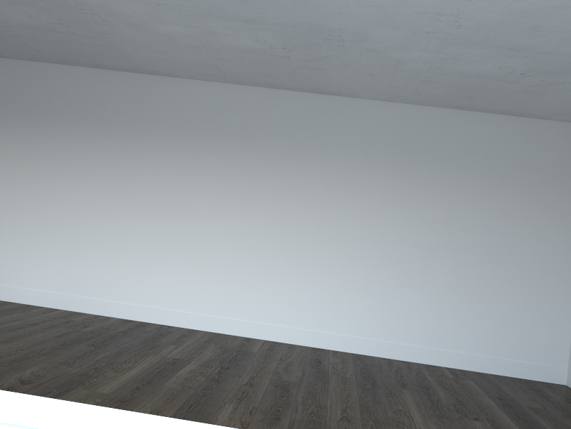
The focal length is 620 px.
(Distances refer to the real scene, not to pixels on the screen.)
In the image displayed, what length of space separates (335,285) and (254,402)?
3082 mm

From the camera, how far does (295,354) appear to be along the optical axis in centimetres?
728

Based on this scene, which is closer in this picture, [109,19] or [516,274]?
[109,19]

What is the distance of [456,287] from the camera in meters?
7.79

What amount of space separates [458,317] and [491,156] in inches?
81.0

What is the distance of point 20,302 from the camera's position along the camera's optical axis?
8.21 meters

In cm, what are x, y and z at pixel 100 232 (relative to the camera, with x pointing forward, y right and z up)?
(818, -243, -24)

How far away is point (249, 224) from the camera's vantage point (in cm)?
803

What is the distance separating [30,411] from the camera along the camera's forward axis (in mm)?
2339

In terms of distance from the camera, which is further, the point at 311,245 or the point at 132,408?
the point at 311,245

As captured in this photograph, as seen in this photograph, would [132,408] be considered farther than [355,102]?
No

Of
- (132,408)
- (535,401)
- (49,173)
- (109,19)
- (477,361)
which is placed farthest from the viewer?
(49,173)

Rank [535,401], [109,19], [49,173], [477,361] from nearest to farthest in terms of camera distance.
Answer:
[109,19]
[535,401]
[477,361]
[49,173]

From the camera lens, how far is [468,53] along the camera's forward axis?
5.64 metres

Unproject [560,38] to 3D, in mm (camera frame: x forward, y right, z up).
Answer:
(4997, 2221, 1414)

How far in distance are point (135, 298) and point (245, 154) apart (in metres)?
2.35

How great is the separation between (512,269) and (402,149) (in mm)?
2016

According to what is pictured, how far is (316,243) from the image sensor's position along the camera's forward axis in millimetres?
7955

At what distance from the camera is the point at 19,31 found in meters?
6.93

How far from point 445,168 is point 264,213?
2369 mm

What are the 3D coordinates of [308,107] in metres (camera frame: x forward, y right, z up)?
(8.03, 0.30, 1.38)

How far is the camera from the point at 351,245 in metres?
7.92

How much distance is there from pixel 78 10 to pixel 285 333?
14.6ft
